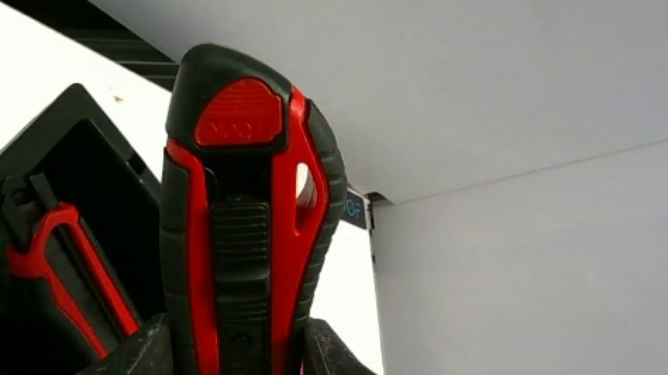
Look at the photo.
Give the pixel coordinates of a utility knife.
(244,279)
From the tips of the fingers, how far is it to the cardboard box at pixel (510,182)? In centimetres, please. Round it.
This image doesn't seem to have a cardboard box in it.
